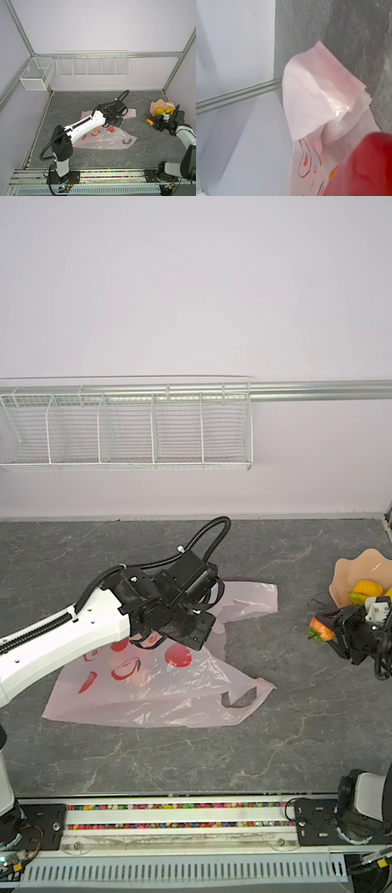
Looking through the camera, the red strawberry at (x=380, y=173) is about 8 centimeters away.
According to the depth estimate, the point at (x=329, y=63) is 20 centimeters from the camera.
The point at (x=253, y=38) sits 78 centimeters from the camera.
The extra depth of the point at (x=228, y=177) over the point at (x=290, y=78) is 73 centimeters.
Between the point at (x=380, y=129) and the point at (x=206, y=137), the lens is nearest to the point at (x=380, y=129).
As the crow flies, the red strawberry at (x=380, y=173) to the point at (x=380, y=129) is 25 centimeters.
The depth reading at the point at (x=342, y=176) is 9 centimeters.
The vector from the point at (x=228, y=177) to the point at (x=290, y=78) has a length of 80 centimeters.
